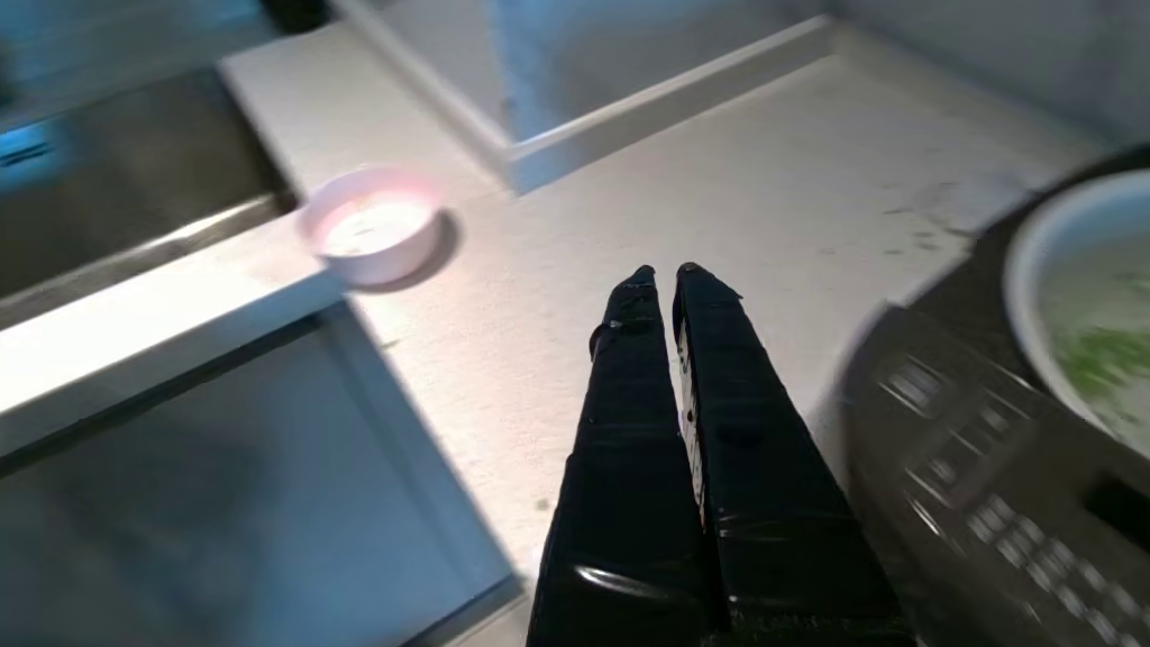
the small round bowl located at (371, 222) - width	11.8 centimetres
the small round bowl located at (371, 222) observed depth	66.0 centimetres
